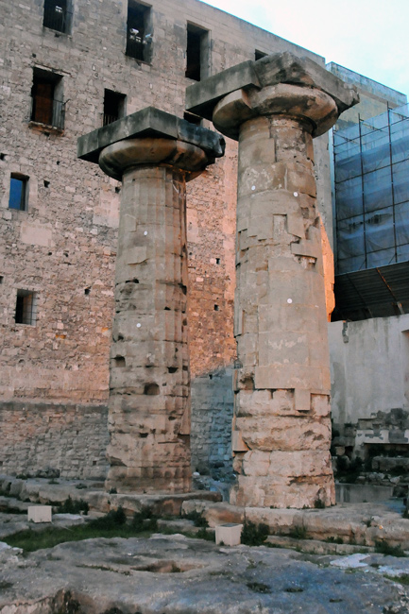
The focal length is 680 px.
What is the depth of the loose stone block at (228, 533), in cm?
688.3
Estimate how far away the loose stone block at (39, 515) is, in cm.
835.9
